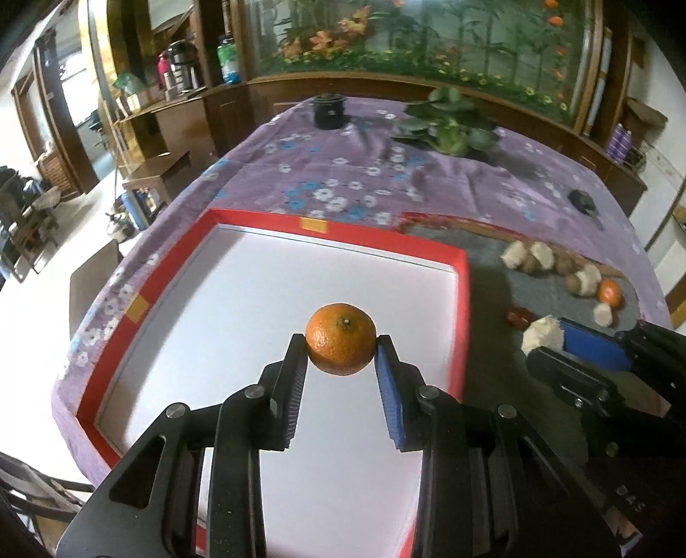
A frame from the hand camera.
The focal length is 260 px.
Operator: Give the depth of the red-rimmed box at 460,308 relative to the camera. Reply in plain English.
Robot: The red-rimmed box at 460,308 has a depth from the camera of 174 millimetres.
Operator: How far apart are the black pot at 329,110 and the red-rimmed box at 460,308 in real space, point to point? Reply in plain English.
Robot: The red-rimmed box at 460,308 lies at a distance from the black pot at 329,110 of about 428 millimetres.
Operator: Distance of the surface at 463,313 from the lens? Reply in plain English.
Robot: The surface at 463,313 is at a depth of 166 millimetres.
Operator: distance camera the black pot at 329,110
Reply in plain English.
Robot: The distance between the lens and the black pot at 329,110 is 418 millimetres.
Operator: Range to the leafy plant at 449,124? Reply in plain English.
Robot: Relative to the camera, the leafy plant at 449,124 sits at a depth of 338 millimetres.
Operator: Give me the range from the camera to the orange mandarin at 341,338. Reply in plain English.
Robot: The orange mandarin at 341,338 appears at a camera distance of 107 millimetres.
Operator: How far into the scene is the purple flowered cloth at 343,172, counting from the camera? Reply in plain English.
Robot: Looking through the camera, the purple flowered cloth at 343,172 is about 341 millimetres away.
